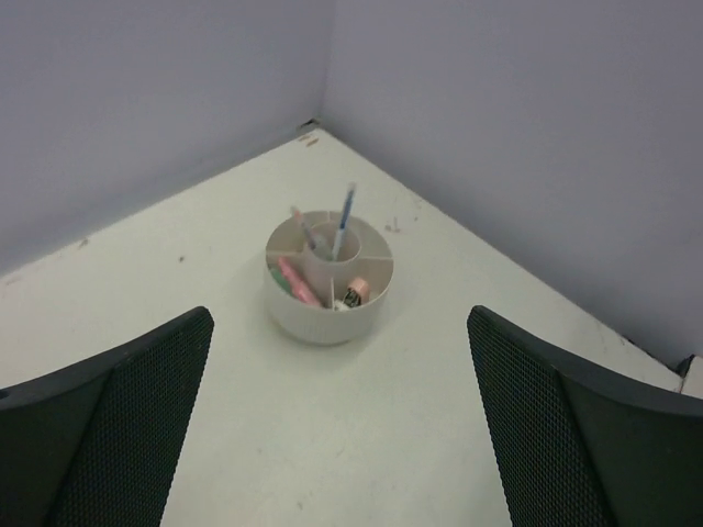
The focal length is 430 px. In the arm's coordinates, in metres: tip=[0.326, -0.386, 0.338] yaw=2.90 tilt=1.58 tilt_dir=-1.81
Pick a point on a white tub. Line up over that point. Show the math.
White tub: pixel (326, 307)
Where the gripper would land: below the image
Gap right in the image ≈ 0.016 m
Gap up in the image ≈ 0.206 m
Image right, in the arm's axes = (cos(yaw), sin(yaw)) = (cos(2.90), sin(2.90)) = (-0.971, 0.239)
Image up, in the arm's axes = (-sin(yaw), cos(yaw)) = (-0.239, -0.971)
Move = gap right × image right + gap up × image up = 0.016 × (-0.971, 0.239) + 0.206 × (-0.239, -0.971) = (-0.065, -0.196) m
Target = tip + move = (0.326, -0.386) + (-0.065, -0.196) = (0.261, -0.582) m
Distance to move = √((-0.065)² + (-0.196)²) = 0.206 m
Lined up to begin with (within 0.02 m)? 0.206 ≥ 0.02, so no
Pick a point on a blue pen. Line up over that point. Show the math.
Blue pen: pixel (344, 220)
Where the gripper would land: below the image
Gap right in the image ≈ 0.024 m
Gap up in the image ≈ 0.277 m
Image right, in the arm's axes = (cos(yaw), sin(yaw)) = (cos(2.90), sin(2.90)) = (-0.971, 0.239)
Image up, in the arm's axes = (-sin(yaw), cos(yaw)) = (-0.239, -0.971)
Move = gap right × image right + gap up × image up = 0.024 × (-0.971, 0.239) + 0.277 × (-0.239, -0.971) = (-0.090, -0.263) m
Target = tip + move = (0.326, -0.386) + (-0.090, -0.263) = (0.236, -0.649) m
Distance to move = √((-0.090)² + (-0.263)²) = 0.278 m
Lined up to begin with (within 0.02 m)? 0.278 ≥ 0.02, so no
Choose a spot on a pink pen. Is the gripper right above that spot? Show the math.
Pink pen: pixel (294, 278)
Where the gripper would land: below the image
Gap right in the image ≈ -0.022 m
Gap up in the image ≈ 0.222 m
Image right, in the arm's axes = (cos(yaw), sin(yaw)) = (cos(2.90), sin(2.90)) = (-0.971, 0.239)
Image up, in the arm's axes = (-sin(yaw), cos(yaw)) = (-0.239, -0.971)
Move = gap right × image right + gap up × image up = -0.022 × (-0.971, 0.239) + 0.222 × (-0.239, -0.971) = (-0.032, -0.221) m
Target = tip + move = (0.326, -0.386) + (-0.032, -0.221) = (0.294, -0.607) m
Distance to move = √((-0.032)² + (-0.221)²) = 0.223 m
Lined up (within 0.02 m)? 0.223 ≥ 0.02, so no
